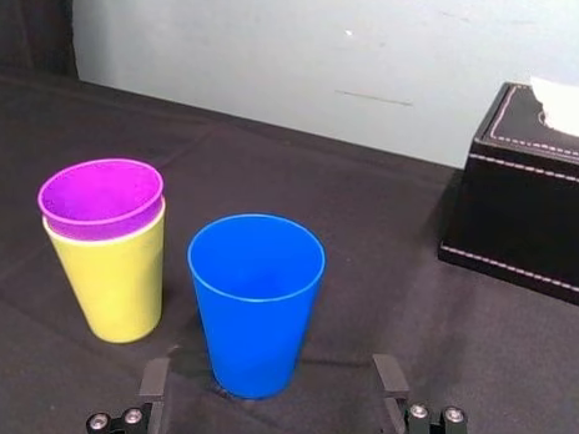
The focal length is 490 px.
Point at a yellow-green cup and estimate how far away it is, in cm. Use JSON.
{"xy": [114, 274], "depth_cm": 25.1}
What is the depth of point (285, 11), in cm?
74.9
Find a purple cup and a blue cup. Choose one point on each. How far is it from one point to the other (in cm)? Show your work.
Purple cup: pixel (100, 200), depth ~ 28.6 cm
Blue cup: pixel (257, 265), depth ~ 26.8 cm
Offset across the image ~ 9.8 cm
Depth offset = 28.6 - 26.8 = 1.8 cm
Straight-line distance = sqrt(offset across the image**2 + depth offset**2) = sqrt(9.8**2 + 1.8**2) = 10.0 cm
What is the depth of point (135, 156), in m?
0.485
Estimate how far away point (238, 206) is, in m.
0.412
